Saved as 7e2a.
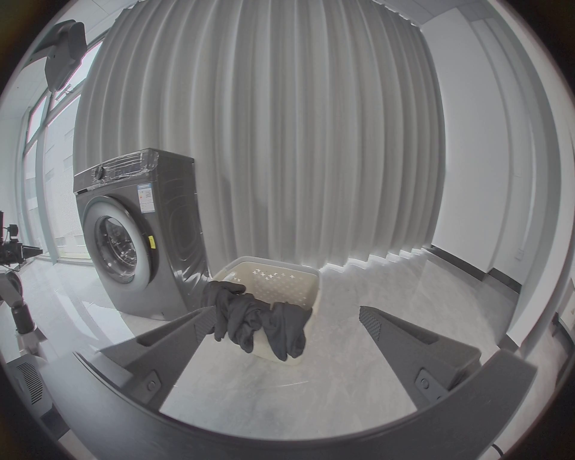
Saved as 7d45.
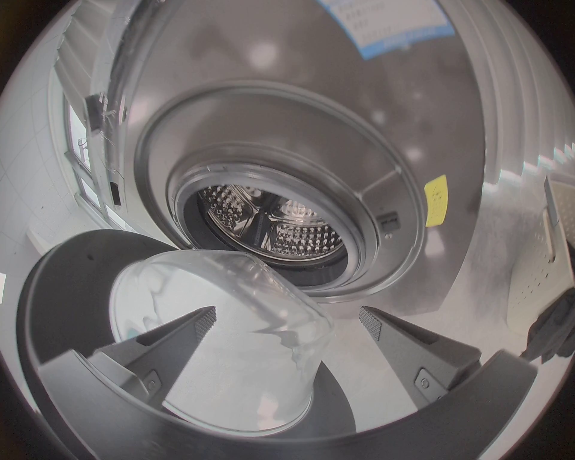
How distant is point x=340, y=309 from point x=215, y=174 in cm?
About 45.6 cm.
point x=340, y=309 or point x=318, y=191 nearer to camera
Point x=318, y=191.
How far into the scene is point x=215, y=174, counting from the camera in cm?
About 14.2 cm.
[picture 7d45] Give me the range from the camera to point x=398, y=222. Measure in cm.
About 13.2 cm.
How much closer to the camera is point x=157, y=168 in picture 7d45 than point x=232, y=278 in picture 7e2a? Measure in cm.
48.0 cm.
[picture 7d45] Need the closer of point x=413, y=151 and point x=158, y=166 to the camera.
Point x=413, y=151.
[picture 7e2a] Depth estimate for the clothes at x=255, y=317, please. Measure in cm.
About 41.4 cm.
